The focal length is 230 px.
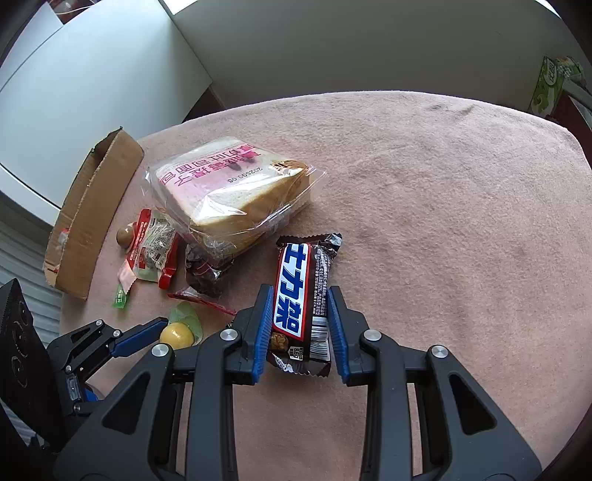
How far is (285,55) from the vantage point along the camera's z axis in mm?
526

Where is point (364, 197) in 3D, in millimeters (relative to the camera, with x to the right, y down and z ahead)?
(47, -26, 155)

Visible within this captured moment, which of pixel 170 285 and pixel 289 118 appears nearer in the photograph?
pixel 170 285

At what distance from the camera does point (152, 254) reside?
0.579 ft

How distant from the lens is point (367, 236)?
0.469ft

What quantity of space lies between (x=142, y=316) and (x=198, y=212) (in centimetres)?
13.9

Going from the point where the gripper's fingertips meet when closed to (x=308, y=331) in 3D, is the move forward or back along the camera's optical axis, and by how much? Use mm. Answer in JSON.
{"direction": "back", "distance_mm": 19}

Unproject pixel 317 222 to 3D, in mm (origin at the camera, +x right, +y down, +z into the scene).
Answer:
(14, -8, 157)

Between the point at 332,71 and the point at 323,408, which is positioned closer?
the point at 323,408

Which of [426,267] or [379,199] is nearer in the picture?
[426,267]

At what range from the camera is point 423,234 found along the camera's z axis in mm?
131

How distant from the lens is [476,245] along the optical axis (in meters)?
0.116

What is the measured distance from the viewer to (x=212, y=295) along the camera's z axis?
5.70 inches

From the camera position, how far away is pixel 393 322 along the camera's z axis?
0.384ft

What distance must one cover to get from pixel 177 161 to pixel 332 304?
5.73 inches

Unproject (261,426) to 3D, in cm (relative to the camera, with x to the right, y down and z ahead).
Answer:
(-2.4, 12.5, 10.8)

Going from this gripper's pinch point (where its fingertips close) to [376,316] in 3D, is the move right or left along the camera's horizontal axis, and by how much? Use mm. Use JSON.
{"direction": "right", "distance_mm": 45}

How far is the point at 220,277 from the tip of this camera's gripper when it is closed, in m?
0.052

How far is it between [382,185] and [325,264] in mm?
74

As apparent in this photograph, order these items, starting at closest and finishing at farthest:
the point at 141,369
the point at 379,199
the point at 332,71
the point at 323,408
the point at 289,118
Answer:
the point at 141,369 → the point at 323,408 → the point at 379,199 → the point at 289,118 → the point at 332,71

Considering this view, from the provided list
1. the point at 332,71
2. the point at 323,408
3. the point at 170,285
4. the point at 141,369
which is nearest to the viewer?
the point at 141,369

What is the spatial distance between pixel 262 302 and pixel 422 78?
731mm

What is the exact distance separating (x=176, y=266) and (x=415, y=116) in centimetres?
25.3

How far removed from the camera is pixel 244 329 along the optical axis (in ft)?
0.272

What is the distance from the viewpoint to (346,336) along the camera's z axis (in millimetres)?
79

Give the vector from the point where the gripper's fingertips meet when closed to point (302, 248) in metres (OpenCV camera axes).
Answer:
(0.002, -0.028, 0.004)

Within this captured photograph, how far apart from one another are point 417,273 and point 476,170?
101mm
